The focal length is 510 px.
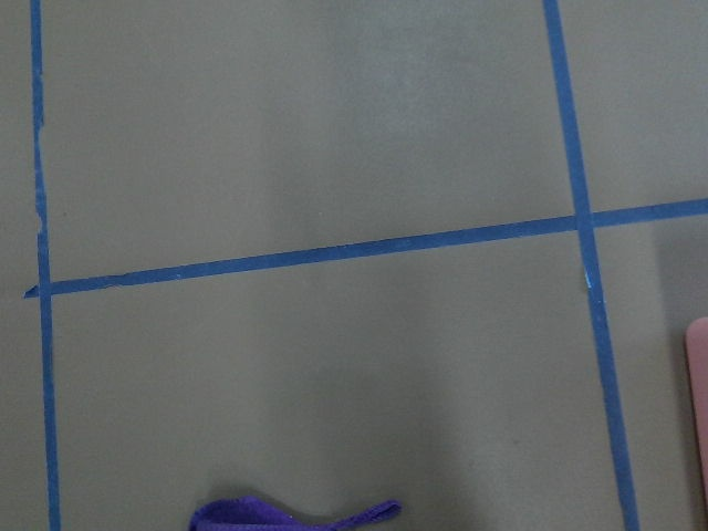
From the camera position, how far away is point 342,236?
365 millimetres

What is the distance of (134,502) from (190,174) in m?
0.247

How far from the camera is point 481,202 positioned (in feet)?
1.151

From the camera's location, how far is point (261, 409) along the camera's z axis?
1.199ft

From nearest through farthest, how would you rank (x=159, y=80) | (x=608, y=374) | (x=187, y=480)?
(x=608, y=374) < (x=187, y=480) < (x=159, y=80)

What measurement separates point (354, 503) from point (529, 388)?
142 mm

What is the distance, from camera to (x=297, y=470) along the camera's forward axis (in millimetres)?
358

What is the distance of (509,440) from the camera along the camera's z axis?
0.336 m

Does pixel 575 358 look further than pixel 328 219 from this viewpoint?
No

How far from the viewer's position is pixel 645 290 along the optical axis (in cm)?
33.0

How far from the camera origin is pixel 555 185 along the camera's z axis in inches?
13.53

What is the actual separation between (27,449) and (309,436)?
225mm

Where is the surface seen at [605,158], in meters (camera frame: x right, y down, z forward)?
(0.166, -0.070, 0.340)

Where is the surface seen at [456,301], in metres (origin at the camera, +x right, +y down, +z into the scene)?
(0.069, 0.026, 0.349)

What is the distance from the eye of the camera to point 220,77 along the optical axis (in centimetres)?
39.0

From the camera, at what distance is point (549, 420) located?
33.3 cm

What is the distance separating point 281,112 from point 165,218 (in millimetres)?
119

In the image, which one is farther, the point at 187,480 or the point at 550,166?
the point at 187,480

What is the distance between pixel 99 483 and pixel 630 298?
399mm

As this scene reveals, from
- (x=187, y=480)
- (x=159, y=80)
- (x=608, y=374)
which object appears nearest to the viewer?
(x=608, y=374)

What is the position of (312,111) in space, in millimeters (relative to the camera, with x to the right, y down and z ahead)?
(-31, -112, 376)

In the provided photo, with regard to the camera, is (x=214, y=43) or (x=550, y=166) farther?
(x=214, y=43)

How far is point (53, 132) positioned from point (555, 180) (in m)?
0.386
